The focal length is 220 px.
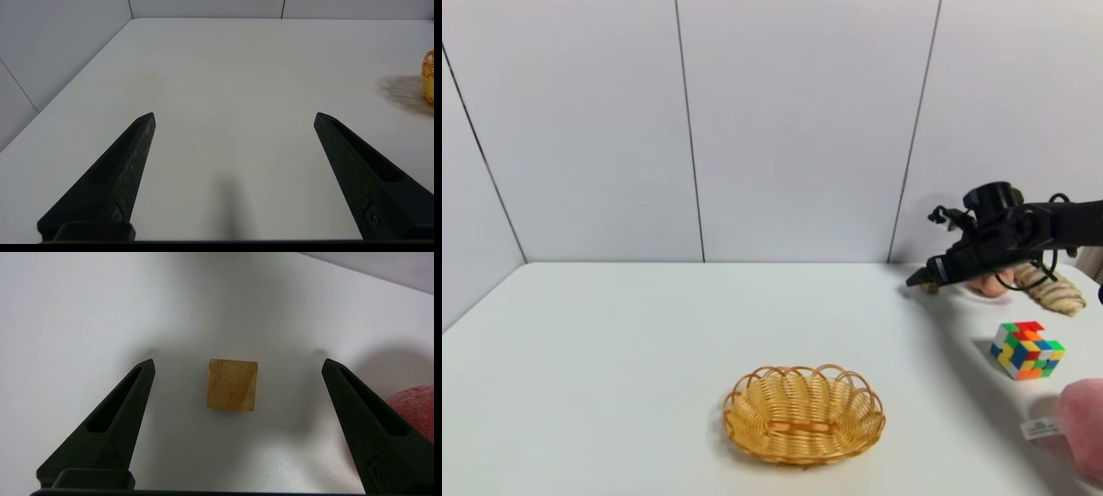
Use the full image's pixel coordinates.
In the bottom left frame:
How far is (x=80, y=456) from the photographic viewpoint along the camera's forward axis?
0.064 metres

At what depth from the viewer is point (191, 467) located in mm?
144

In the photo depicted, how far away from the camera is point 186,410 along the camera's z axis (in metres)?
0.144

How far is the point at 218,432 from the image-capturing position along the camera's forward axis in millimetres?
142

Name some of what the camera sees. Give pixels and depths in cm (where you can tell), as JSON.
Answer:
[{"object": "peach", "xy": [414, 408]}, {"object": "cube", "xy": [232, 385], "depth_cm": 11.6}]

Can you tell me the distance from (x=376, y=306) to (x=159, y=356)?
0.140 m

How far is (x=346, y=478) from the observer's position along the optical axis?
137 millimetres

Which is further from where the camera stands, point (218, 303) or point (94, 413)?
point (218, 303)

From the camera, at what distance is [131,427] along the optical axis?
8.9 cm

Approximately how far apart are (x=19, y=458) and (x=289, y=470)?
18.2 centimetres

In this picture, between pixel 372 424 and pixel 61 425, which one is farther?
pixel 61 425

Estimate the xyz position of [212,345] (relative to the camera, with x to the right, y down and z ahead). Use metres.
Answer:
(-0.004, -0.019, 0.142)

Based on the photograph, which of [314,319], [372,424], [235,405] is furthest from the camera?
[314,319]

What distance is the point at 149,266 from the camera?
0.144m

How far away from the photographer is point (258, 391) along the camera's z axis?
140mm

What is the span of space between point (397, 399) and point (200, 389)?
0.355 ft

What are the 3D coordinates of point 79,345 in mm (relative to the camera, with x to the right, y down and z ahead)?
(-94, -21, 148)
